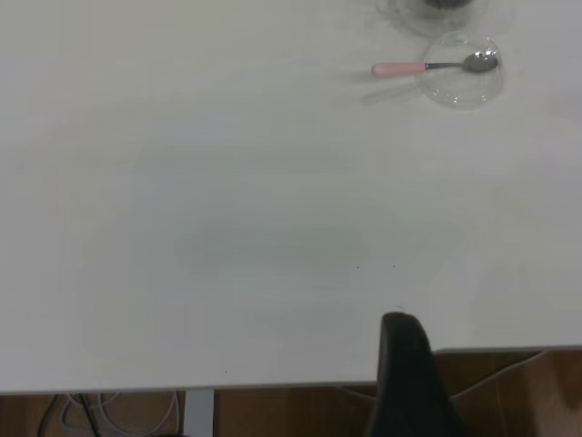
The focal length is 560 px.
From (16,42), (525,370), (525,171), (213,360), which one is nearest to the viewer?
(213,360)

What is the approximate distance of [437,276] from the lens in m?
0.487

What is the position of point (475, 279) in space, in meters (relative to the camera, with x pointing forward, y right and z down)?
(0.486, 0.154, 0.047)

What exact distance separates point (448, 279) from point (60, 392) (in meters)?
0.337

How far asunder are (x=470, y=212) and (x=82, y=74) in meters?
0.407

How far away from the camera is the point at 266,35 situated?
592 millimetres

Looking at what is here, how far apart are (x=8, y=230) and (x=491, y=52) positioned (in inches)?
19.60

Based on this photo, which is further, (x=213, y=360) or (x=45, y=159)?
(x=45, y=159)

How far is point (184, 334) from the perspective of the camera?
1.535 feet

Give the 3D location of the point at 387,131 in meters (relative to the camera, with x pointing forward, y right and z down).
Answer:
(0.545, 0.088, -0.091)

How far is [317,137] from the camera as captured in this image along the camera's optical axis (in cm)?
54.3

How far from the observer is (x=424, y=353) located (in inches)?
3.95

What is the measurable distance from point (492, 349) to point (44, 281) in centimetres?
38.5

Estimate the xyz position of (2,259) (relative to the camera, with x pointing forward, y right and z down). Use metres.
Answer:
(0.493, -0.258, 0.031)

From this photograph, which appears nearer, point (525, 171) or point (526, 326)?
point (526, 326)

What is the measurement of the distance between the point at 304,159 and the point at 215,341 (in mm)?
189

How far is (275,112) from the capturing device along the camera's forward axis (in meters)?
0.554

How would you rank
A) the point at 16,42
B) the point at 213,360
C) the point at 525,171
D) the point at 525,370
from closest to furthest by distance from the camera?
the point at 213,360, the point at 525,171, the point at 16,42, the point at 525,370

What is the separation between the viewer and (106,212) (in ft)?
1.676

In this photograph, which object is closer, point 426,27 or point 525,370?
point 426,27

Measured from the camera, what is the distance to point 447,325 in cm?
47.1

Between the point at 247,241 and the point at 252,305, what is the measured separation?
59mm

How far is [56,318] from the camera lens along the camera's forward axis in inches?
18.62
